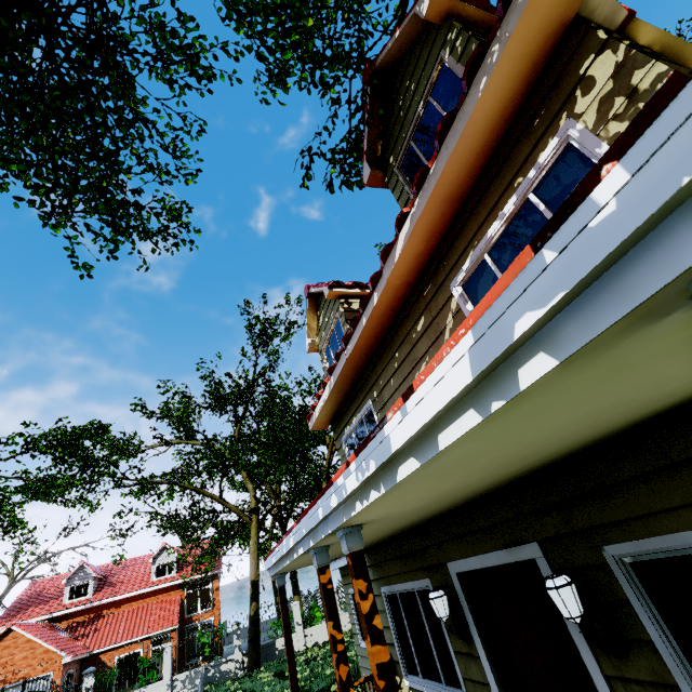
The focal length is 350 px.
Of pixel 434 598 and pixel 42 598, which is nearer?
pixel 434 598

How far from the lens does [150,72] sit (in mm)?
8422

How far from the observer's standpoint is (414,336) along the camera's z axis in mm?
5227

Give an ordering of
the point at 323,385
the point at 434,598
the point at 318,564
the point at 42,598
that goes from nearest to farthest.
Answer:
the point at 318,564, the point at 434,598, the point at 323,385, the point at 42,598

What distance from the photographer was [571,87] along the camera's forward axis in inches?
115

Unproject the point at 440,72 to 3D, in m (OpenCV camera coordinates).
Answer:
(1.24, -3.57, 4.52)

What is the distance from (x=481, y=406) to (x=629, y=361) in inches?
20.3

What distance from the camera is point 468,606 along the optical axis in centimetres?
434

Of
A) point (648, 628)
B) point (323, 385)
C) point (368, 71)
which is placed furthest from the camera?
point (323, 385)

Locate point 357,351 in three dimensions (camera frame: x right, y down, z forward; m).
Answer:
(0.21, 0.11, 6.36)

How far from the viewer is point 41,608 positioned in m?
26.5

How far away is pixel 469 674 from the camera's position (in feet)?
14.3

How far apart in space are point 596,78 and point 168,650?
25156 millimetres

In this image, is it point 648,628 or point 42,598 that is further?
point 42,598

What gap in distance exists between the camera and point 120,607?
2759 cm

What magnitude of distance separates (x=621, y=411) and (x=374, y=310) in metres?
3.82

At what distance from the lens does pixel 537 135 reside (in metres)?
3.22

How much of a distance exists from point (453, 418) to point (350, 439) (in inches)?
261

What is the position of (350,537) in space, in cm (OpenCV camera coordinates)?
(4, 171, 309)

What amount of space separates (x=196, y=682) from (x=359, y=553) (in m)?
21.7

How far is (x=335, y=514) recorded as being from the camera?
2.95 meters

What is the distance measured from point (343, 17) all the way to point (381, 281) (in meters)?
4.31

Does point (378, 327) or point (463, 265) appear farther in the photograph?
point (378, 327)
